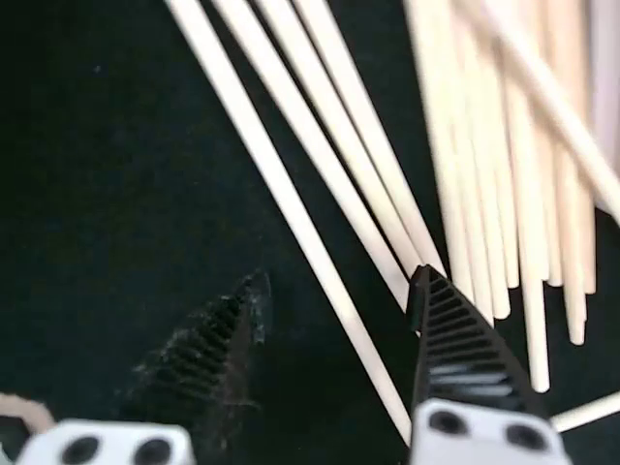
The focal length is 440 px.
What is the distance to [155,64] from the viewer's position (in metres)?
0.104

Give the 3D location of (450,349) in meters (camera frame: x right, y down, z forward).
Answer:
(0.030, 0.026, 0.091)

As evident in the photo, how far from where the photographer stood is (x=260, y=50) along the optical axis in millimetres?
105

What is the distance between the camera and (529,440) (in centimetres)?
7.0

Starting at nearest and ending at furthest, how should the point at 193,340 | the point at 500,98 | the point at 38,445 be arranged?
the point at 38,445
the point at 193,340
the point at 500,98

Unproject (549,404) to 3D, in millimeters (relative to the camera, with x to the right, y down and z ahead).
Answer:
(92, 67, 166)

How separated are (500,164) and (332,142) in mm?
50

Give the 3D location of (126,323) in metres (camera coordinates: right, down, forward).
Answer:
(-0.049, 0.027, 0.122)

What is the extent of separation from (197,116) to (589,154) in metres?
0.109

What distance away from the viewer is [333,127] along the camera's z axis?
0.114 meters

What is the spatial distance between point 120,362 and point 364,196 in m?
0.084

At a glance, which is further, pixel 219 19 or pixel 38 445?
pixel 219 19

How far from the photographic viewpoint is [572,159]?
0.129 metres

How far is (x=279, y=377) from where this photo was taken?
0.137 meters

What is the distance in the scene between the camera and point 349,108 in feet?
0.371

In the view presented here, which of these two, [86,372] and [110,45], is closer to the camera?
[110,45]

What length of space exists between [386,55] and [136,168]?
69mm

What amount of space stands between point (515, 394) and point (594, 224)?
88mm

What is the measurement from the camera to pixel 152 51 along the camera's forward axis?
4.06 inches

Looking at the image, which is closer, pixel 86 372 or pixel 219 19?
pixel 219 19

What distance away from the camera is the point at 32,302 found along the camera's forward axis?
0.116m

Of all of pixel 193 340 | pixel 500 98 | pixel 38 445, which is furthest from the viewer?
pixel 500 98
